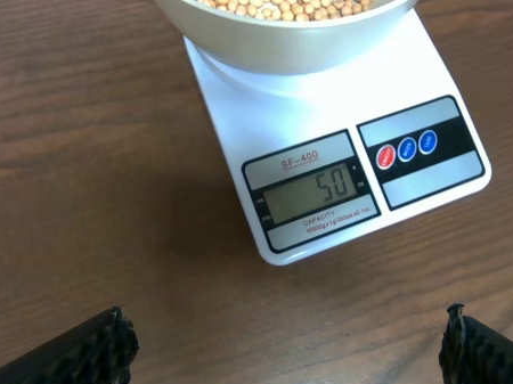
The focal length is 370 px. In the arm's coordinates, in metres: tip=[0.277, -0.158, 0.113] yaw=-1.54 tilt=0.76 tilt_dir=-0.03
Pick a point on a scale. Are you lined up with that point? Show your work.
Scale: pixel (350, 143)
Going straight down, the gripper lands at: (275, 327)
Offset right in the picture: about 0.041 m
Offset up in the picture: about 0.105 m
Picture right, in the arm's axes = (cos(yaw), sin(yaw)) = (cos(-1.54), sin(-1.54)) = (0.031, -1.000)
Picture up, in the arm's axes = (-sin(yaw), cos(yaw)) = (1.000, 0.031)
Move = offset right * picture right + offset up * picture up = 0.041 * (0.031, -1.000) + 0.105 * (1.000, 0.031) = (0.106, -0.038) m
New position = tip + move = (0.277, -0.158) + (0.106, -0.038) = (0.383, -0.196) m
Length of the move = sqrt(0.106^2 + (-0.038)^2) = 0.113 m
Lined up (within 0.02 m)? 0.113 >= 0.02, so no
